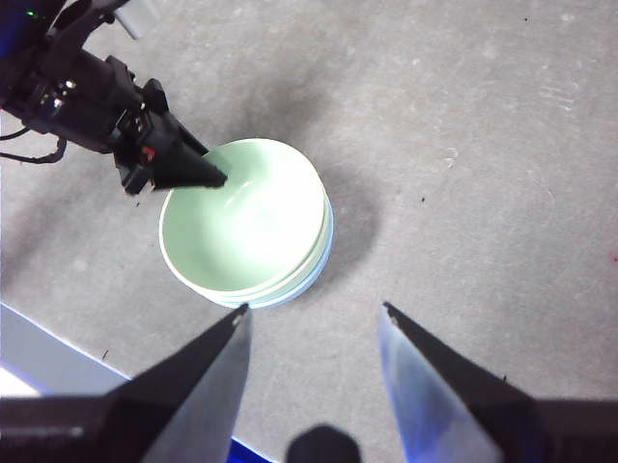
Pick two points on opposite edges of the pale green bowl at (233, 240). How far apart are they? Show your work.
True size ≈ 13.8 cm
Opposite edges: (182, 281), (306, 158)
Size in pixels = sqrt((306 - 182)^2 + (281 - 158)^2) = 175 px
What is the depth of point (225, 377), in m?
0.101
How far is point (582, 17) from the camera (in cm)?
44.9
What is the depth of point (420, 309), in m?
0.366
